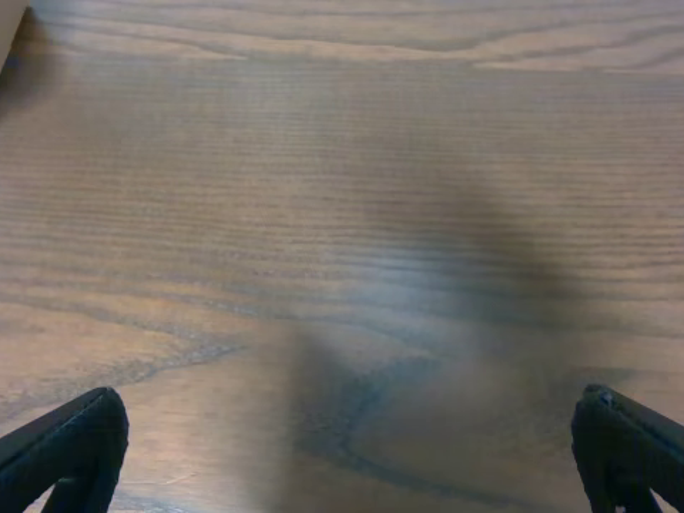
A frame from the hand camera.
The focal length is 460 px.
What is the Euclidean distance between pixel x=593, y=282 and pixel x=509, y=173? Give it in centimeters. 6.8
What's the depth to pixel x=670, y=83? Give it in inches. 10.4
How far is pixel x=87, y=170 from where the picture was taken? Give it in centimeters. 24.1
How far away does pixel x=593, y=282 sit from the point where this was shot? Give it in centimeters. 20.4
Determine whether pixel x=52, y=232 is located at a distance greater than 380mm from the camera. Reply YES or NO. NO
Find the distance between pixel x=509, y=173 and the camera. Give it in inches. 9.3
